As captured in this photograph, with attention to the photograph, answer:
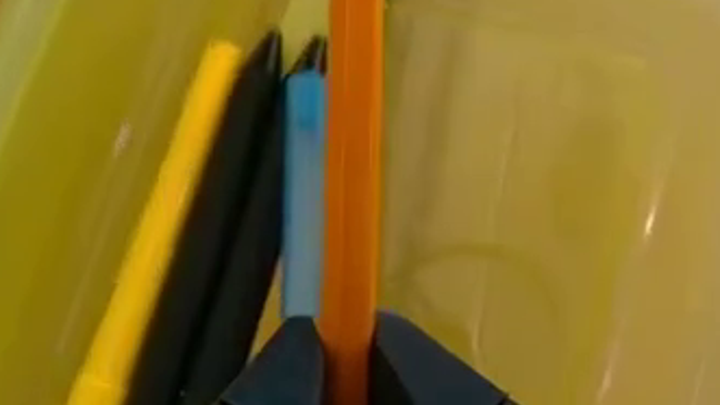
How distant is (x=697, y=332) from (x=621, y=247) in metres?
0.023

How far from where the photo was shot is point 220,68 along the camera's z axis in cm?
15.0

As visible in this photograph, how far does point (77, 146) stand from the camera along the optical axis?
0.489 feet

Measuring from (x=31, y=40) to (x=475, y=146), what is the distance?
97 mm

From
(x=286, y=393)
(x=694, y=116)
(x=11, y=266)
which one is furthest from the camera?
(x=694, y=116)

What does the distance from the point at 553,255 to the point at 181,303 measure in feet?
0.259

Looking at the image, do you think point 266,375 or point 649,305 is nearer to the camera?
point 266,375

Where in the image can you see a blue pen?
(307,188)

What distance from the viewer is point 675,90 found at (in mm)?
166

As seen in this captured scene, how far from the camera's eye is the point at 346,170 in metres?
0.091

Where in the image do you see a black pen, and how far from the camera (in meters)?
(220, 244), 0.141 meters

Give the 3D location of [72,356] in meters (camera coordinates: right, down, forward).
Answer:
(-0.060, 0.032, 0.140)

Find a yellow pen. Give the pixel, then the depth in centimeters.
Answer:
(149, 255), 14.0 centimeters

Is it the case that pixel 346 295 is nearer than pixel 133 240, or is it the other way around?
pixel 346 295

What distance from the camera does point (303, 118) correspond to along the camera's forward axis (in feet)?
0.475

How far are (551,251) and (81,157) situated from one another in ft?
0.340

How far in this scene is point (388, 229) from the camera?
15.4 centimetres

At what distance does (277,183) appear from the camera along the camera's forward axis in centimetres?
14.6

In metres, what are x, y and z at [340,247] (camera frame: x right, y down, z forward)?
(-0.003, 0.006, 0.091)

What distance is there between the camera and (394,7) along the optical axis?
0.166 metres
